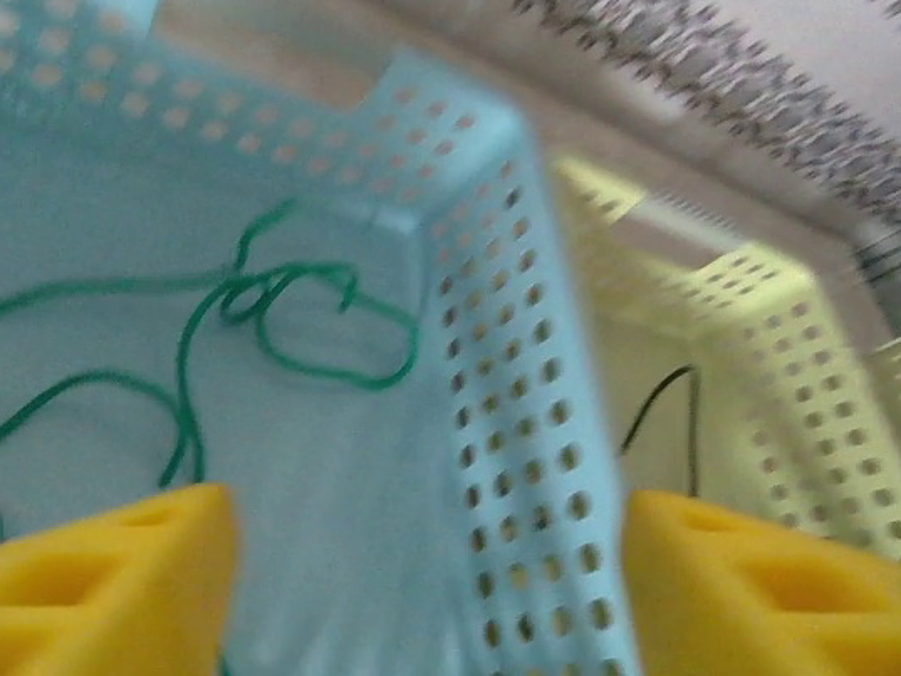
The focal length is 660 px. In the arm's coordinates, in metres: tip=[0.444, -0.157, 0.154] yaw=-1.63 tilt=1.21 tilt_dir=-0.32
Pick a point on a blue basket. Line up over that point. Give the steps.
Blue basket: at (507, 378)
Spot straight below the gripper: (153, 647)
Offset right in the image ≈ 0.090 m
Offset up in the image ≈ 0.090 m
Image right, in the arm's axes = (cos(yaw), sin(yaw)) = (cos(-1.63), sin(-1.63)) = (-0.059, -0.998)
Image up, in the arm's axes = (-sin(yaw), cos(yaw)) = (0.998, -0.059)
Move = offset right * image right + offset up * image up = 0.090 * (-0.059, -0.998) + 0.090 * (0.998, -0.059) = (0.085, -0.095) m
New position = tip + move = (0.444, -0.157) + (0.085, -0.095) = (0.529, -0.252) m
Distance to move = sqrt(0.085^2 + (-0.095)^2) = 0.127 m
Lined up to begin with (within 0.02 m)? 0.127 >= 0.02, so no
